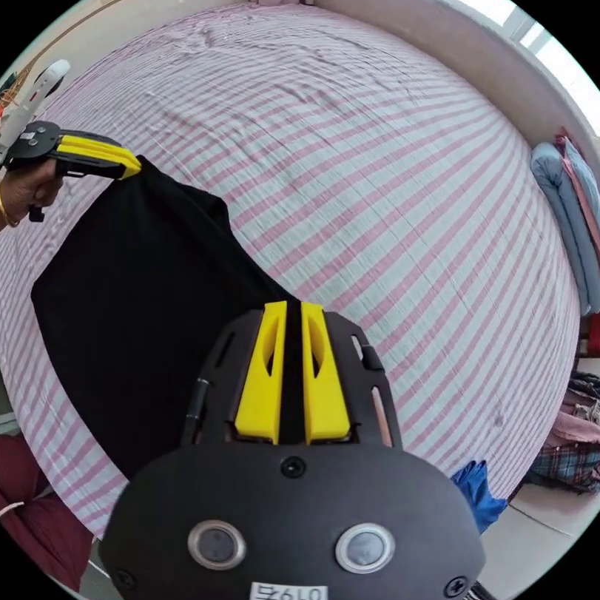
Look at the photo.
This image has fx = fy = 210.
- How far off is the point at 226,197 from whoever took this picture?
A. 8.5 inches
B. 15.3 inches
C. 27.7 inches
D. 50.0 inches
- A. 8.5 inches
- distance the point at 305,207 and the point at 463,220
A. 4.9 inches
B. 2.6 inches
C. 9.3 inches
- C. 9.3 inches
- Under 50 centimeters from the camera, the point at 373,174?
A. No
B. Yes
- B. Yes
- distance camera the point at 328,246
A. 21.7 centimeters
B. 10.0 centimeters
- A. 21.7 centimeters
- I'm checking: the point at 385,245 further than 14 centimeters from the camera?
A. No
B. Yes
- B. Yes
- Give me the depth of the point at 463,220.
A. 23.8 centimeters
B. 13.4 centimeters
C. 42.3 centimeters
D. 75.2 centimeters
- A. 23.8 centimeters
